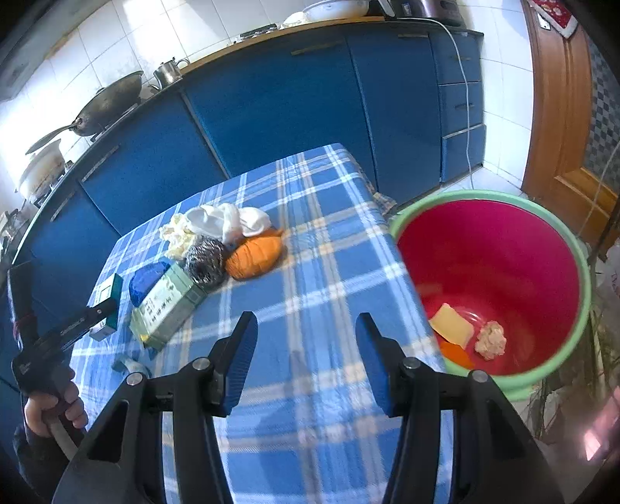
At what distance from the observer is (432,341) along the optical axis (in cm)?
13.5

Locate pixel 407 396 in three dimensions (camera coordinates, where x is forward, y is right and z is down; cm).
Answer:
(6.4, 3.3, 4.7)

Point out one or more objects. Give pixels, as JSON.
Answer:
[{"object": "wok", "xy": [109, 105]}]

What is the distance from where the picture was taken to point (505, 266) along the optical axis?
0.264 m

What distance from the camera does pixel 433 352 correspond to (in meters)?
0.130

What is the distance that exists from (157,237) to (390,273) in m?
0.394

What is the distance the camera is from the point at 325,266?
208 mm

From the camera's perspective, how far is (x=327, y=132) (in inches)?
25.21

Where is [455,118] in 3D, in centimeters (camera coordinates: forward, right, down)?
(76.8, 65.6, -60.9)

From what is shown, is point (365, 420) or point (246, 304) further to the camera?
point (246, 304)

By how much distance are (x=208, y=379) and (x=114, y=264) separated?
492 millimetres

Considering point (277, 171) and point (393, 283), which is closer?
point (393, 283)

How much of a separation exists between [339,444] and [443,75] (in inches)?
43.17

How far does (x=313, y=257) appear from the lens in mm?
219

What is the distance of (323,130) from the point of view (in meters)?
0.632

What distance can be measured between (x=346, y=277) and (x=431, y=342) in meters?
0.087

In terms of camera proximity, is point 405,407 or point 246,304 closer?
point 405,407

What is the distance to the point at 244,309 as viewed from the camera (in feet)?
0.673
